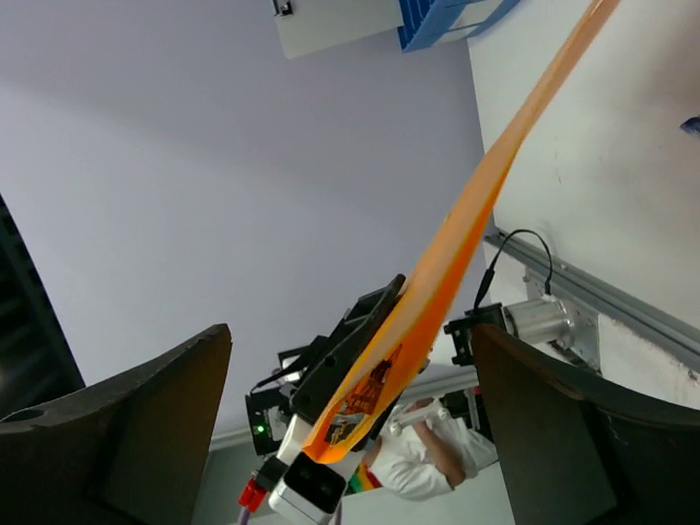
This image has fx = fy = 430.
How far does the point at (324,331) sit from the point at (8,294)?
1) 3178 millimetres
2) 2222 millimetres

2

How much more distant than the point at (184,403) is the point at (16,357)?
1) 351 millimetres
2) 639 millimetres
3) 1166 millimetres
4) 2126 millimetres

4

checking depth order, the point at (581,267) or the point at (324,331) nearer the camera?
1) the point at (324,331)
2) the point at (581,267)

2

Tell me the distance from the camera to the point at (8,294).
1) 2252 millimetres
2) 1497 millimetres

1

